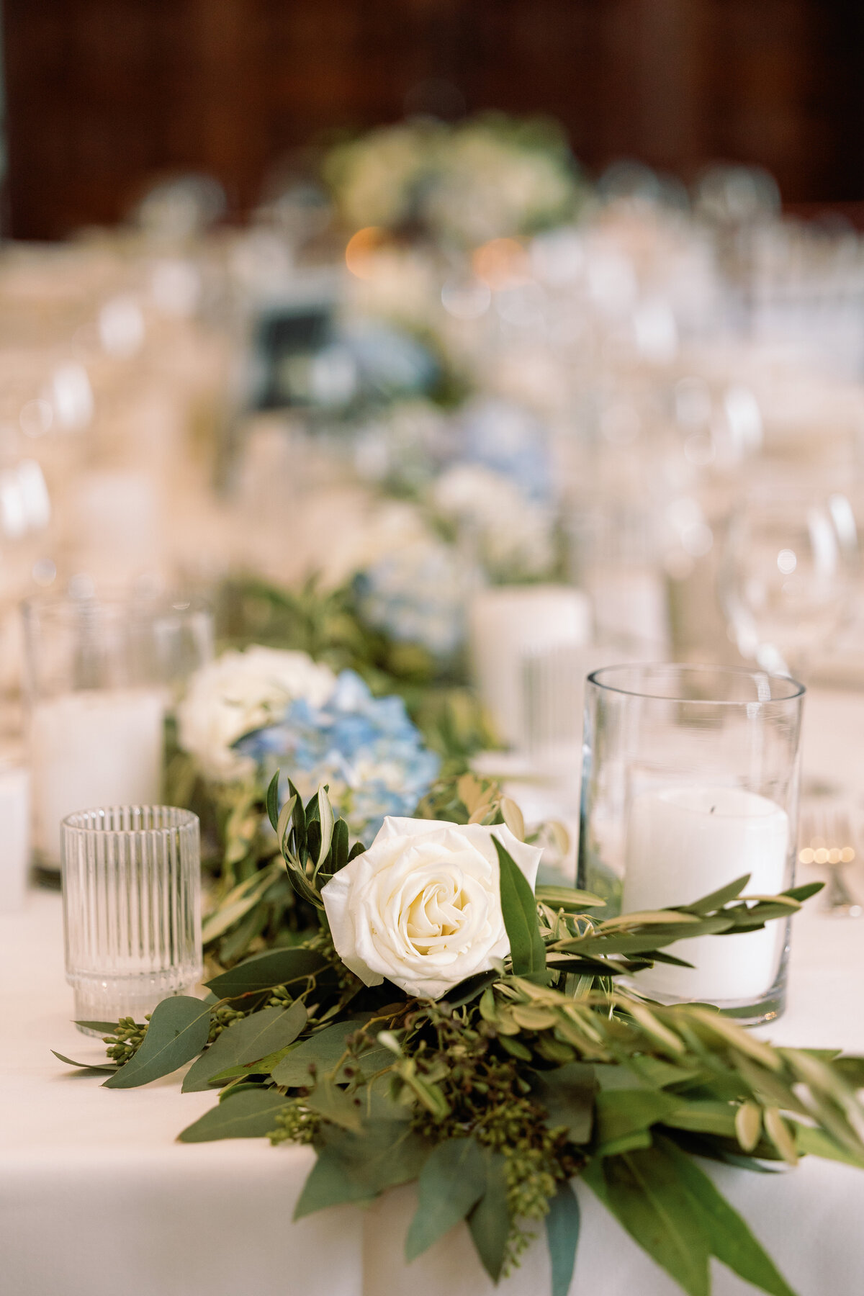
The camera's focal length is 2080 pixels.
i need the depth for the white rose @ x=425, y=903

about 77.8 cm

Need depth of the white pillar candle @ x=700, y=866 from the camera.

about 86.4 cm

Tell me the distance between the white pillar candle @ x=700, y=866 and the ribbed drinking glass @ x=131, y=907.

about 23.7 cm

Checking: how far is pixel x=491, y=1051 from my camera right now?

about 77.2 cm

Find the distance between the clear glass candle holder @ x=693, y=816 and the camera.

about 86.7 cm

